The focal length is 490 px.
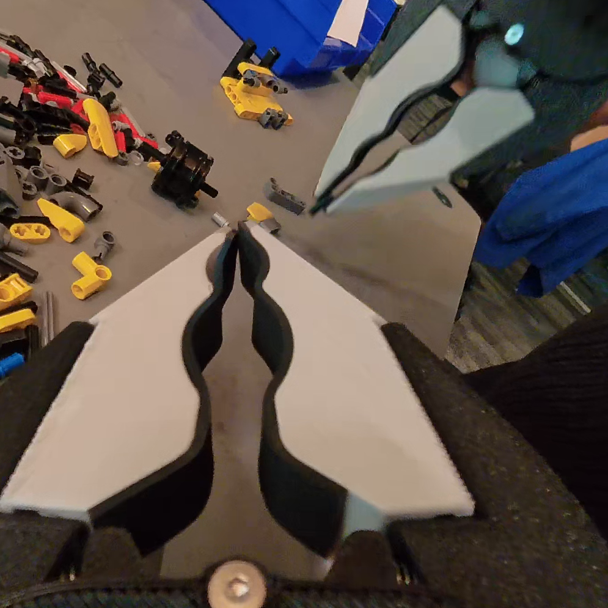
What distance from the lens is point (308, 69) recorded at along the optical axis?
47.5 centimetres

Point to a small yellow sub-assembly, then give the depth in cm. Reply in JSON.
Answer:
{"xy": [252, 89], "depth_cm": 38.9}

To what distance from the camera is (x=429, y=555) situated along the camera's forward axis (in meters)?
0.063

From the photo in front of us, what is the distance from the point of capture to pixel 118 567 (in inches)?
2.22

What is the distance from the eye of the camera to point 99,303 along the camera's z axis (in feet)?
0.615

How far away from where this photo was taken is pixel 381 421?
80mm

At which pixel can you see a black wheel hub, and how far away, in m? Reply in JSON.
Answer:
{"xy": [182, 168], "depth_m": 0.238}

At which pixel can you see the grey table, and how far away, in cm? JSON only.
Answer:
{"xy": [115, 22], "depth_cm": 32.6}

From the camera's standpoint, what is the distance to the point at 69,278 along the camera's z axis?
18.4 centimetres

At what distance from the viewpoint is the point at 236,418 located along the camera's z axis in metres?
0.204

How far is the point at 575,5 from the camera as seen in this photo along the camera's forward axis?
7.78 inches
